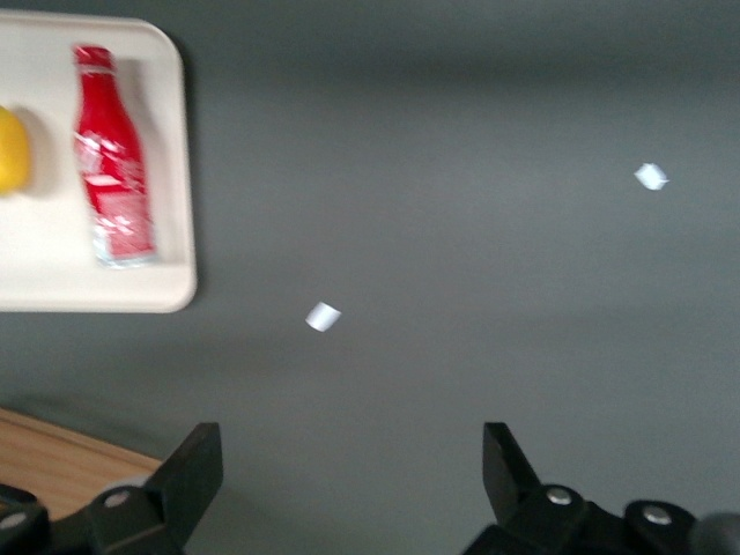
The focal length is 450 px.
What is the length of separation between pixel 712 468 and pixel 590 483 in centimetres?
16.1

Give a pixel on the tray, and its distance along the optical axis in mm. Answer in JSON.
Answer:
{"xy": [68, 285], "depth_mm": 448}

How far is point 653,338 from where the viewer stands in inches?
20.17

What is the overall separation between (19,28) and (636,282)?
66.0 centimetres

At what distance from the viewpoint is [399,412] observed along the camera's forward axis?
508 mm

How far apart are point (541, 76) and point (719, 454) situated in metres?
0.516

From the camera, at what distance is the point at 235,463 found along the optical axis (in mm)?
506

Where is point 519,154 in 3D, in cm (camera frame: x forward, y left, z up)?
(45.3, -14.7, 12.6)

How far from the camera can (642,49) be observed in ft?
1.443

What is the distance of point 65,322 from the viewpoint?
456 millimetres

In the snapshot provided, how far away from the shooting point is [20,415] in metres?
0.466

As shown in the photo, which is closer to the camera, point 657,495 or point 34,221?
point 34,221

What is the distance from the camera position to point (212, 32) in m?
0.408

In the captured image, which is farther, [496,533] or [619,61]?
[619,61]

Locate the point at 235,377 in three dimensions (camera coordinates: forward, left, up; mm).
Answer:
(483, 152, -108)

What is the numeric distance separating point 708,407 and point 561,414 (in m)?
0.187

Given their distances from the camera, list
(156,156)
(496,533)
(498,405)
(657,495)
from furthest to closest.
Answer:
(657,495)
(498,405)
(156,156)
(496,533)

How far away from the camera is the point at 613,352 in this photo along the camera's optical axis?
0.513m
